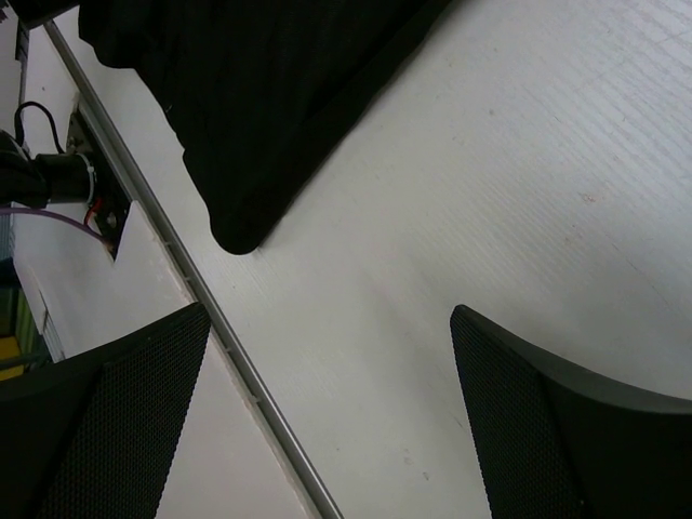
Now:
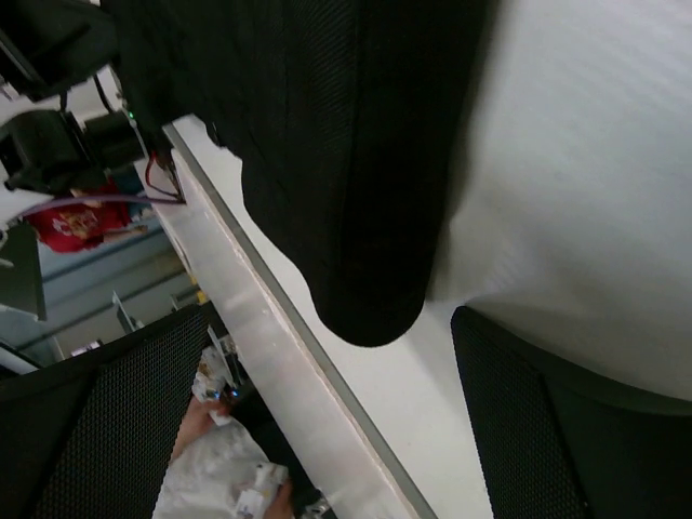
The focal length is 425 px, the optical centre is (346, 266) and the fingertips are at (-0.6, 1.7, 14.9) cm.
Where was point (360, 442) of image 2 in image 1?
[272, 454]
